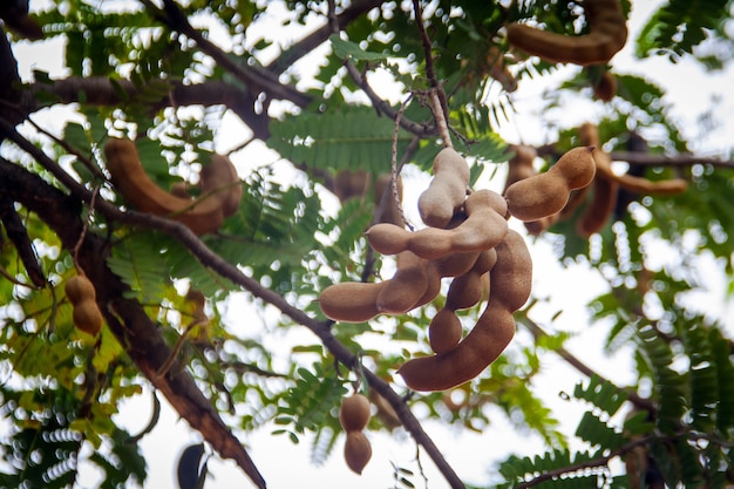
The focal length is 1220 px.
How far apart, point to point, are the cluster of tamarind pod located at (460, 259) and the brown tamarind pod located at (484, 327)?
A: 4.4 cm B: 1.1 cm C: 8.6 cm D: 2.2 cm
A
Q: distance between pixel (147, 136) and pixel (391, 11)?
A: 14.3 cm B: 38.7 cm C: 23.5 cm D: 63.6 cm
C
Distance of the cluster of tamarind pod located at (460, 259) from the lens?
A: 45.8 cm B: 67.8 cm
B
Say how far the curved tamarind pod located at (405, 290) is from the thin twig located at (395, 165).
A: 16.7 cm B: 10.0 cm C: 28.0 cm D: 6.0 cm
B
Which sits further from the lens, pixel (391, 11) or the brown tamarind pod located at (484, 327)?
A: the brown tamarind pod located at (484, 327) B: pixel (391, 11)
B
